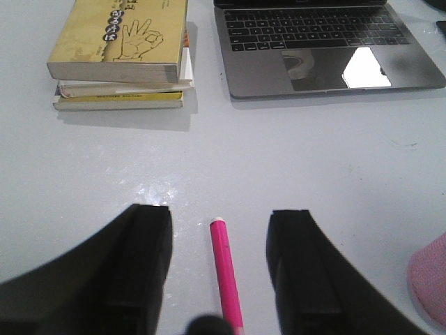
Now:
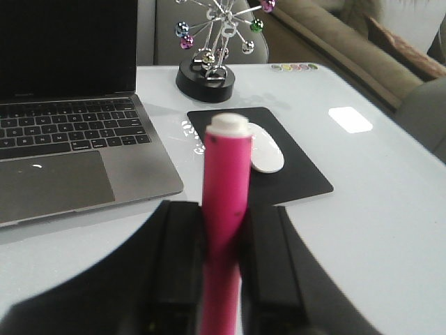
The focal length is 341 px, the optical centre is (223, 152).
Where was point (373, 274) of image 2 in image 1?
out of view
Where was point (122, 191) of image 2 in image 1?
[395, 79]
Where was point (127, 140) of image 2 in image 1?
[389, 41]
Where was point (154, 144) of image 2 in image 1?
[413, 46]
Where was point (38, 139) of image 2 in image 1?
[322, 35]
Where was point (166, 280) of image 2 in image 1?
on the gripper
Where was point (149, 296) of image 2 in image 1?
on the gripper
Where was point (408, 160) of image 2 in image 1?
out of view
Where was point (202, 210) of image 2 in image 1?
on the gripper
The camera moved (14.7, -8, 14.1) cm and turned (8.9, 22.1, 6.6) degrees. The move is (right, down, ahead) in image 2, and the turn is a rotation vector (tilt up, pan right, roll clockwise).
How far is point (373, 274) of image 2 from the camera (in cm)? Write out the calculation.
Match in image 1: out of view, so can't triangulate
Estimated depth ≈ 41.0 cm
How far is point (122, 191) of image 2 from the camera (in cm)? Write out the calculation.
Match in image 1: (395, 79)
Lens distortion: small
Without the rotation = (395, 79) rotated by (-8.9, -22.1, -6.6) degrees = (244, 128)
Parallax in x = 244 − 122 = 122 px
Pixels from centre = 244 − 223 = 21 px
Depth = (focal length × move right − pixels from centre × move ahead) / parallax = (341 × 14.7 − 21 × 14.1) / 122 = (5012.7 − 296.1) / 122 = 4716.6 / 122 = 38.7 cm
